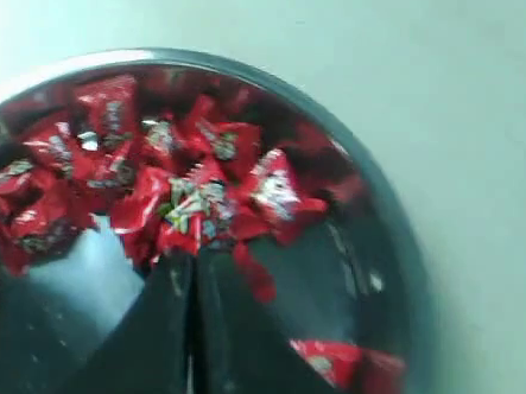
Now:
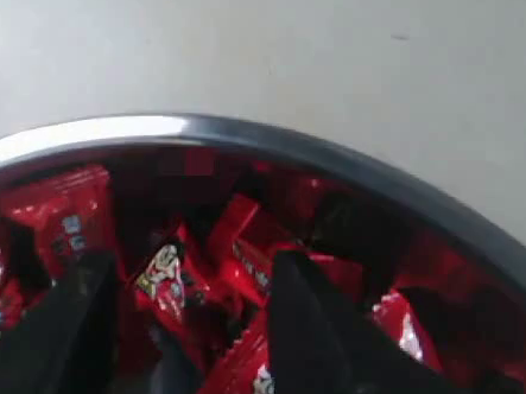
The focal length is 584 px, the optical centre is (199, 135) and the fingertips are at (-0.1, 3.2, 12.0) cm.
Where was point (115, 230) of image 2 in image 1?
[136, 110]
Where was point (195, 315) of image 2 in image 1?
[175, 153]
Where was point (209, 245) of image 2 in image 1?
[185, 120]
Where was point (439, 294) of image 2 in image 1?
[301, 150]
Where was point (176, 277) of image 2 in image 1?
[166, 135]
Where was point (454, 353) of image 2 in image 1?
[306, 180]
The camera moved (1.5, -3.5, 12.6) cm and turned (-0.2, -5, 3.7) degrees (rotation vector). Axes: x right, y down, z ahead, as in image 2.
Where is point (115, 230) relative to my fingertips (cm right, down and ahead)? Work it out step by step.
Match in image 1: (136, 110)
Lens distortion: small
With the camera's turn undone = (136, 110) rotated by (0.2, 5, -3.7) degrees = (186, 111)
Disparity in y = 111 - 230 = -119 px
Pixels from centre = 111 - 135 = -24 px
Depth = (focal length * move down - pixels from centre * move ahead) / disparity = (584 * (-3.5) - (-24) * 12.6) / (-119) = (-2044 - (-302.4)) / (-119) = -1741.6 / (-119) = 14.6 cm
Right of the camera = (x - centre x) * depth / focal length = (115 - 199) * 14.6 / 584 = -2.1 cm
Down from the camera = (y - centre y) * depth / focal length = (230 - 135) * 14.6 / 584 = 2.4 cm
From the fingertips = (right, down, depth) - fingertips = (-2.1, 2.4, 14.6) - (-0.1, 3.2, 12.0) = (-2.0, -0.8, 2.6) cm
Between the fingers? no
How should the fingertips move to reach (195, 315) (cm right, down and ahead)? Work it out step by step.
Match in image 1: (175, 153)
Lens distortion: small
With the camera's turn undone = (175, 153) rotated by (0.2, 5, -3.7) degrees = (227, 151)
Disparity in y = 151 - 315 = -164 px
Pixels from centre = 151 - 135 = 16 px
Depth = (focal length * move down - pixels from centre * move ahead) / disparity = (584 * (-3.5) - 16 * 12.6) / (-164) = (-2044 - 201.6) / (-164) = -2245.6 / (-164) = 13.7 cm
Right of the camera = (x - centre x) * depth / focal length = (195 - 199) * 13.7 / 584 = -0.1 cm
Down from the camera = (y - centre y) * depth / focal length = (315 - 135) * 13.7 / 584 = 4.2 cm
From the fingertips = (right, down, depth) - fingertips = (-0.1, 4.2, 13.7) - (-0.1, 3.2, 12.0) = (0.0, 1.0, 1.7) cm
Between the fingers? maybe
